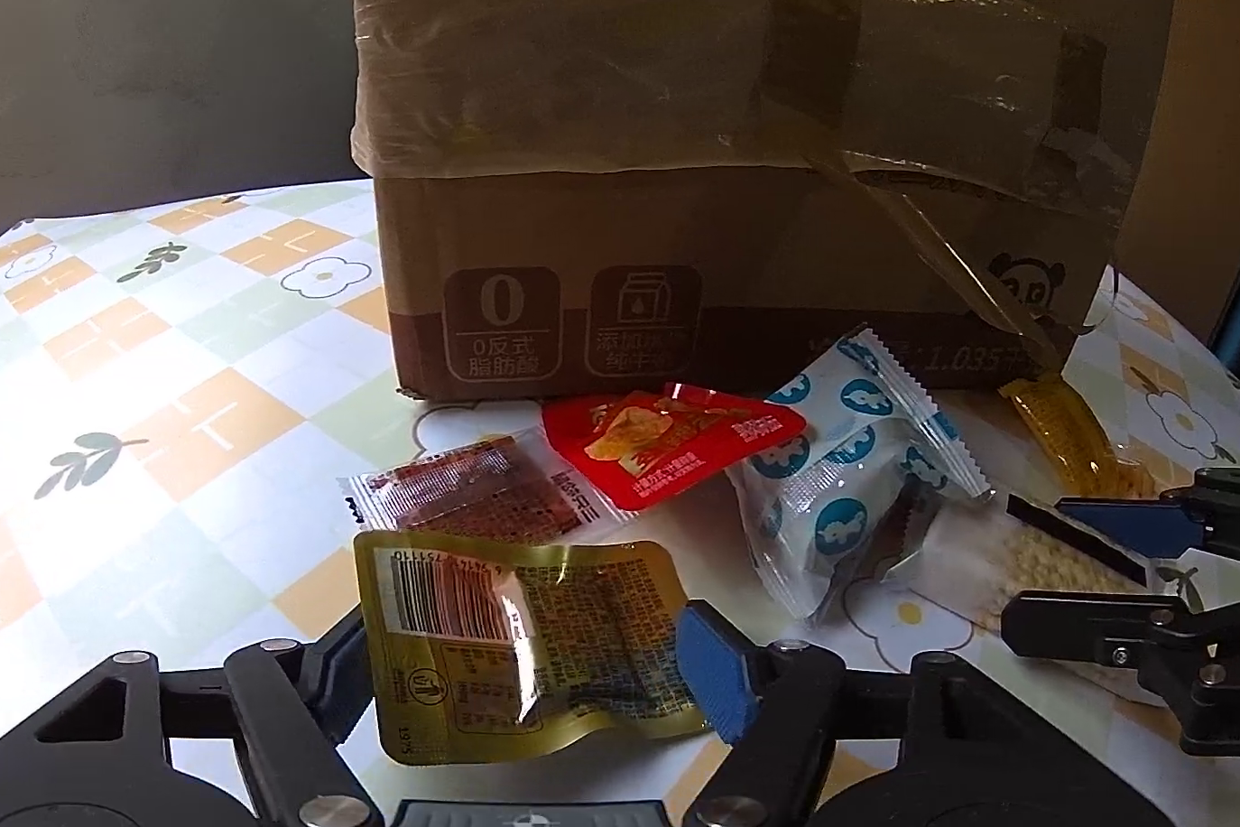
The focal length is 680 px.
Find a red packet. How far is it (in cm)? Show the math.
Position in the image: (643, 450)
Edge pixels: (567, 459), (805, 427)
Size in the image = √((805 - 567)² + (459 - 427)²) = 240 px
Real size ≈ 6.6 cm
Distance from the camera = focal length × real size / size in the image = 680 × 6.6 / 240 = 18.7 cm
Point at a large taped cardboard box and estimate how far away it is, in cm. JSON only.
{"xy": [618, 54], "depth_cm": 15.1}
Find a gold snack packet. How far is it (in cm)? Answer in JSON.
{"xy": [503, 654], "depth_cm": 13.5}
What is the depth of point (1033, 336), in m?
0.150
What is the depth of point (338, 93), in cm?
121.7
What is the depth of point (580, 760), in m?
0.140
